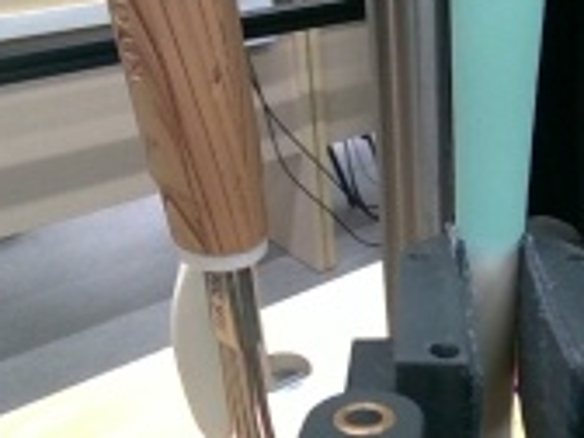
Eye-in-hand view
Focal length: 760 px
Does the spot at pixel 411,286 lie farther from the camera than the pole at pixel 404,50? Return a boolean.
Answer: false
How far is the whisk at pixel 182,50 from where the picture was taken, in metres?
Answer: roughly 0.119 m
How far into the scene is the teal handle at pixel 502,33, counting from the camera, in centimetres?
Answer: roughly 8.9 cm
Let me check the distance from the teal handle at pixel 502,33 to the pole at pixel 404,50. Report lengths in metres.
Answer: roughly 0.074 m
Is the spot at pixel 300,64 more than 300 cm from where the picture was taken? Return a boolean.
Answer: false
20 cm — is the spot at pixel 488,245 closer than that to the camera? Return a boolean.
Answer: true
